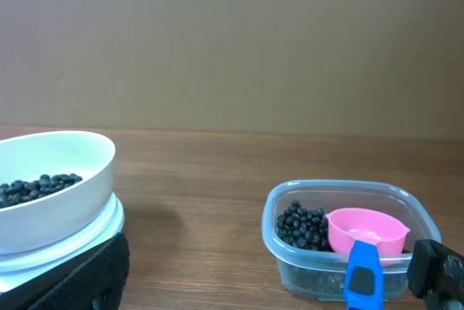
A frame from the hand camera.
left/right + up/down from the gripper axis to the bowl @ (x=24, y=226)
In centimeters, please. The alignment correction needed for the bowl @ (x=24, y=226) in the gripper's own frame is 21.4 cm to the left and 9.8 cm down.
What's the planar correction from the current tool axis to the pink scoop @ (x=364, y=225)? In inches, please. Shift 3.8 in to the right and 5.6 in down.
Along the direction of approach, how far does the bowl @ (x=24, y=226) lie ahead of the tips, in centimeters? 12.7 cm in the pointing direction.
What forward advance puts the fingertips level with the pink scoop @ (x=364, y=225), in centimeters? Around 18.4 cm forward.
